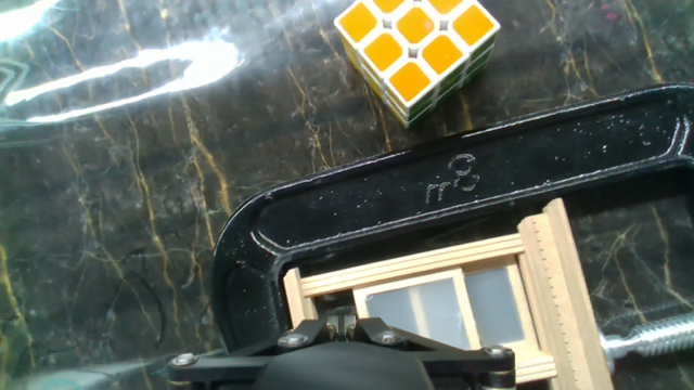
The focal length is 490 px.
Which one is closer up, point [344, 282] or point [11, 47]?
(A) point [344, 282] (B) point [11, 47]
(A)
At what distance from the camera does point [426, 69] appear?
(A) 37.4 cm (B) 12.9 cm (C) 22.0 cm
(C)
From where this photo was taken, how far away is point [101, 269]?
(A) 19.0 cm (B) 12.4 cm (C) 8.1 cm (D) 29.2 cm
(D)
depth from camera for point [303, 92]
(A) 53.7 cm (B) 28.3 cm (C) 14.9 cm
(B)
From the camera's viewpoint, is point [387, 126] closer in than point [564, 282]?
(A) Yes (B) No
(B)
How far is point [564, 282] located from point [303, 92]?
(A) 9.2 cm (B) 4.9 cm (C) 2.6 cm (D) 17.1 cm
(D)
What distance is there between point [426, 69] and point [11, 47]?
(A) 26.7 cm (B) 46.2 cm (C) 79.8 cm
(A)
